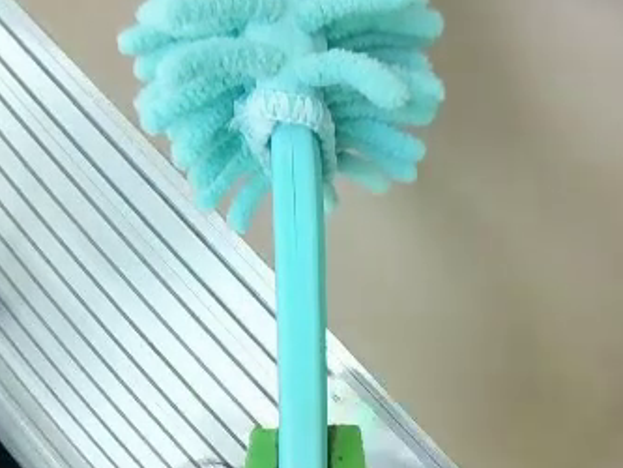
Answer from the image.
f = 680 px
Q: Is the point at (206, 399) more remote from the camera than the point at (188, 150)?
A: Yes
Q: How much further from the camera does the point at (397, 324) appear to be than the point at (201, 57)?
A: Approximately 230mm.
Q: The point at (201, 57) is how far from the point at (188, 150)?
A: Roughly 21mm in a straight line.
Q: Guess how far the point at (601, 401) is from the lens.
A: The camera is 325mm from the point at (601, 401).
Q: what is distance of the point at (556, 249) to the camera
A: Approximately 319mm.
